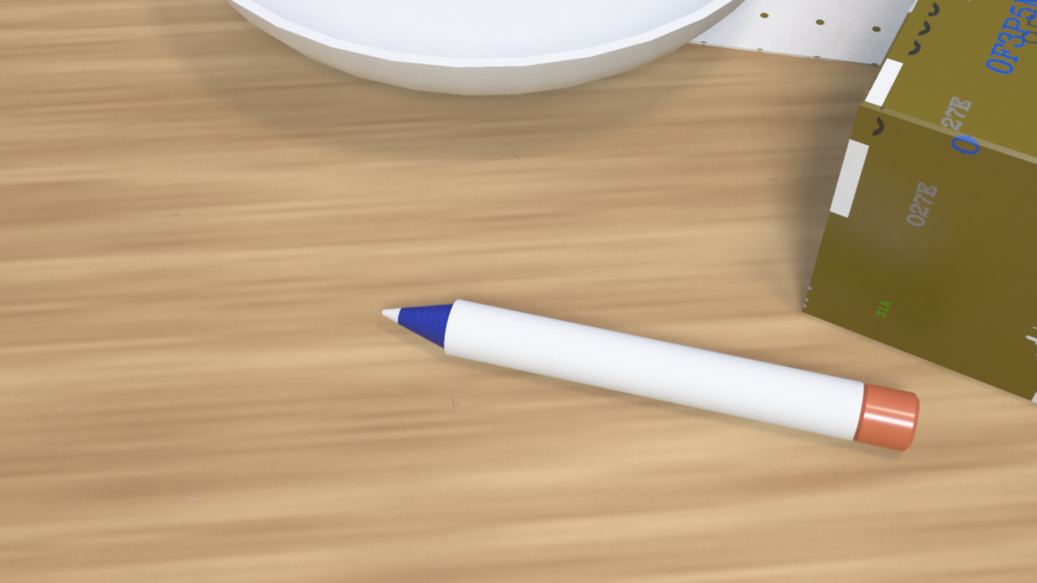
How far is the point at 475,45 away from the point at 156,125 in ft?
0.308

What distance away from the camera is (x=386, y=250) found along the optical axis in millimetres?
328

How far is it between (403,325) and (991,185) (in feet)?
0.445

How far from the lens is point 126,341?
31.1 cm

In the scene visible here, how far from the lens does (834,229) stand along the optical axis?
0.941ft

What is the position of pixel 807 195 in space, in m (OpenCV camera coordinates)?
(0.077, -0.026, 0.339)

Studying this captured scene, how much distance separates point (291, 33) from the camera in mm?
316

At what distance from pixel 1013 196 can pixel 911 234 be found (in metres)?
0.026

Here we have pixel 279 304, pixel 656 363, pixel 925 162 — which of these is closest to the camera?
pixel 925 162

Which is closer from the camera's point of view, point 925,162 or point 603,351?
point 925,162

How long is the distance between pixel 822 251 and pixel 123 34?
0.220m

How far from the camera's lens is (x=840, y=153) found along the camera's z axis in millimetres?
349

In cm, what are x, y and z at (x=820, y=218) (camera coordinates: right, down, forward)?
(8.0, -1.9, 33.4)

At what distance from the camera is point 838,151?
349 mm

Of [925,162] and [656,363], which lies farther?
[656,363]

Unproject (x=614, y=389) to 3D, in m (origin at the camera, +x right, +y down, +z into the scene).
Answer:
(0.022, 0.023, 0.296)

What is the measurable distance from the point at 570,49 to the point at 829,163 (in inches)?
3.19

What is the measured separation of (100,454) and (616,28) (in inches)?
7.43

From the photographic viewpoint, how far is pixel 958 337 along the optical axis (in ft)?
0.959

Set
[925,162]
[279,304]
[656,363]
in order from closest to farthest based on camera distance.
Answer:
[925,162] → [656,363] → [279,304]

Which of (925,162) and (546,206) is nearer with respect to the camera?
(925,162)

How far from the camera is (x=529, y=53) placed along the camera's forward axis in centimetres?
36.7

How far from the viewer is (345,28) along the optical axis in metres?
0.371
